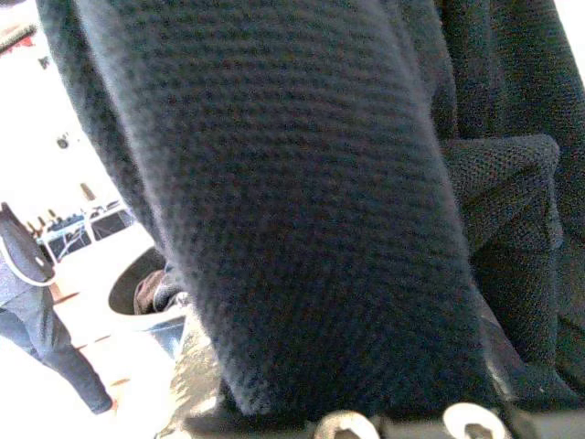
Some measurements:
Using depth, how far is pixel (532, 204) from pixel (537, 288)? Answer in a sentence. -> I get 24 millimetres.
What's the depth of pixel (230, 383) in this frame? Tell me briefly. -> Looks like 62 millimetres.
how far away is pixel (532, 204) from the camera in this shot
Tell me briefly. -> Roughly 86 millimetres from the viewpoint.
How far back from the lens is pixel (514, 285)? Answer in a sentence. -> The depth is 95 millimetres.
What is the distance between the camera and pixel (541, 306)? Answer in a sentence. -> The camera is 95 millimetres from pixel (541, 306).
